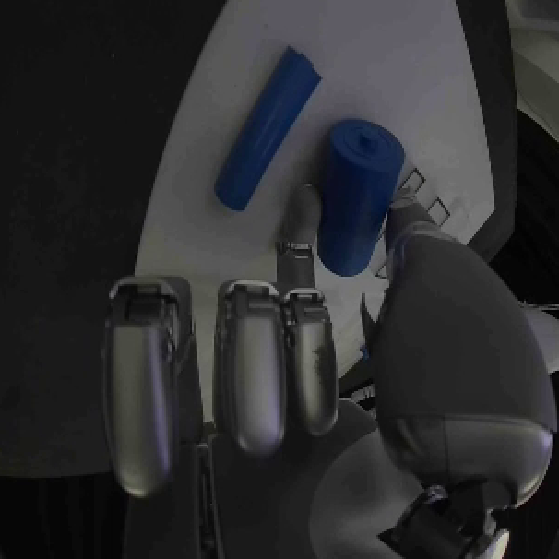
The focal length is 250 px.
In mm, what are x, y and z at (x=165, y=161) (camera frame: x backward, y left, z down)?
(-86, 44, -34)

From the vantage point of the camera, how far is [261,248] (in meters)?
0.13

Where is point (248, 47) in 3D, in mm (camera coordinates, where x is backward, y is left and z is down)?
(-70, 14, -61)

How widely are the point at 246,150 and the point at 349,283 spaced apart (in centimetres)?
14.6

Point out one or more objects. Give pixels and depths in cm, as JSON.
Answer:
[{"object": "blue cylinder", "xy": [355, 196], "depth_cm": 9.6}, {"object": "blue rod", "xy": [266, 128], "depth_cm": 8.2}]

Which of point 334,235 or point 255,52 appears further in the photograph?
point 334,235

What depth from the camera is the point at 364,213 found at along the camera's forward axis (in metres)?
0.10

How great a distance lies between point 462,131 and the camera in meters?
0.13

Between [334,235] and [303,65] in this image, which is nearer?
[303,65]

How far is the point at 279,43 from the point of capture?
7.2 cm

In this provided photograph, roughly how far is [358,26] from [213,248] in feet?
0.33

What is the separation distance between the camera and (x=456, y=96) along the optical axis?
0.11 metres

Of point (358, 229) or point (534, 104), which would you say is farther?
point (534, 104)

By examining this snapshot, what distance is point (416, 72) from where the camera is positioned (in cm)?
9.4

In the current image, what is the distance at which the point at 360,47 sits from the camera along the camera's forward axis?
0.08m

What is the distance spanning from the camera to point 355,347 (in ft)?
1.11

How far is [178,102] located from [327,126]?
6.3cm

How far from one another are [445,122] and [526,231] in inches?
49.88
